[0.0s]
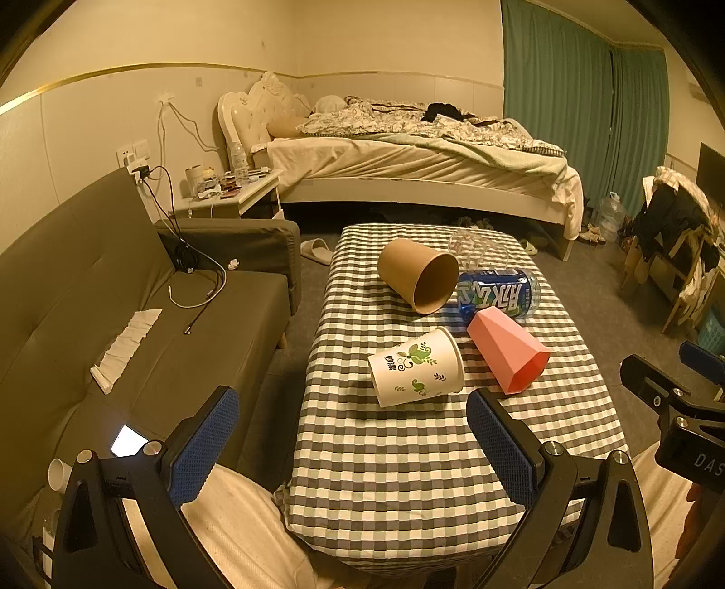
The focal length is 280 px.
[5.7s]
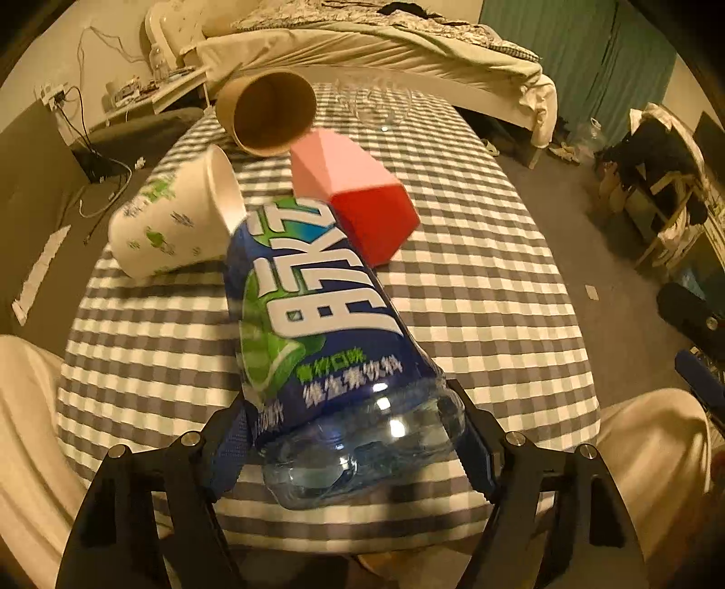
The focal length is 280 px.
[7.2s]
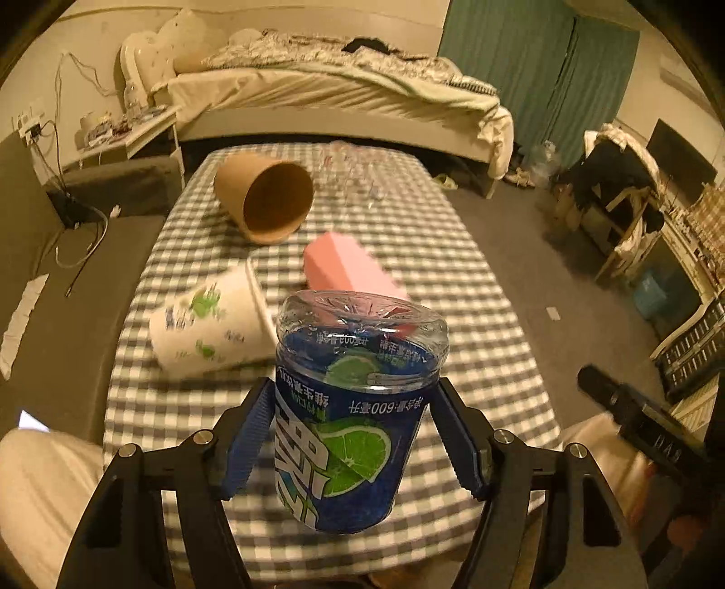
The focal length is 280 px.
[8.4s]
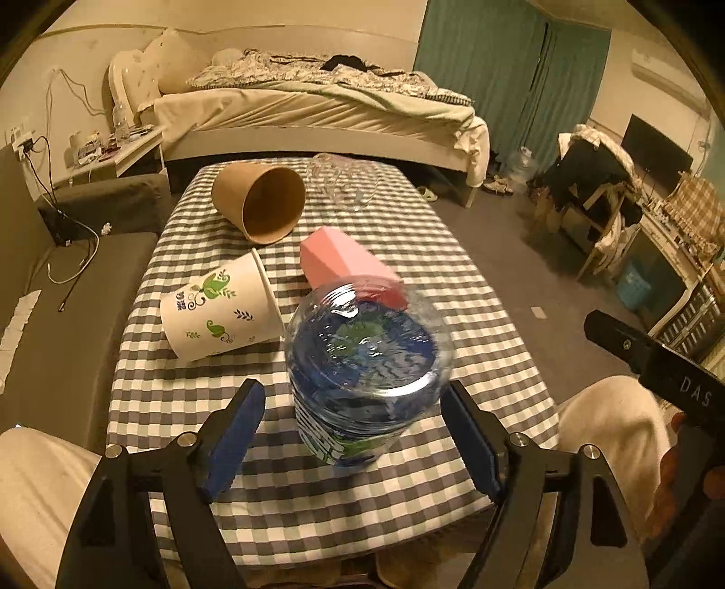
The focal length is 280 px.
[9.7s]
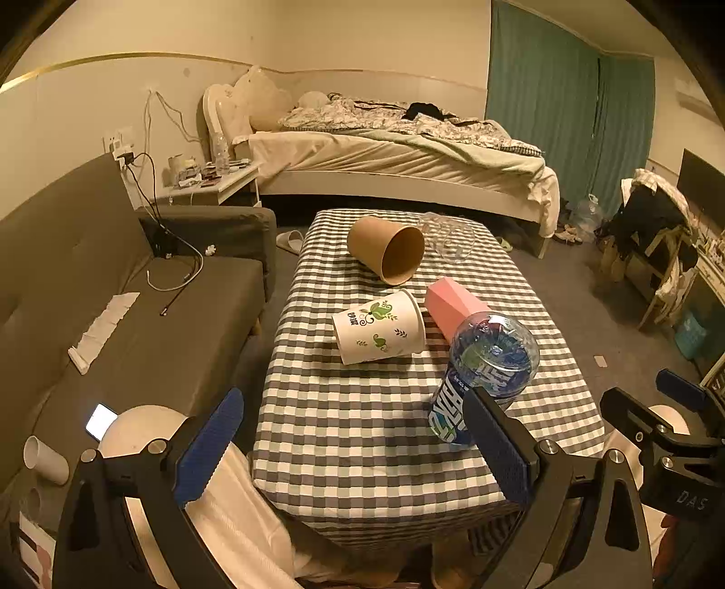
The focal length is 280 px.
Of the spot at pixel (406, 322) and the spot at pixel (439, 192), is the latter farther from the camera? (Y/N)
Y

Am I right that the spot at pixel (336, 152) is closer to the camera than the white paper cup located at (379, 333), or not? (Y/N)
N

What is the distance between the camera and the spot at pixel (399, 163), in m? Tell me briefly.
Close to 1.328 meters.

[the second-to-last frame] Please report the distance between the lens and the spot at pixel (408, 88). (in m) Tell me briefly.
1.123 meters.

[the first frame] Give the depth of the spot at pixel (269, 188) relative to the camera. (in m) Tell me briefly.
That's 1.244 meters.

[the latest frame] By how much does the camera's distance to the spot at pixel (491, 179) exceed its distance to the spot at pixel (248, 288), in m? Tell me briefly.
Roughly 0.539 meters.

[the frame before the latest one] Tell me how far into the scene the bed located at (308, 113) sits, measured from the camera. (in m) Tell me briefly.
That's 1.107 meters.

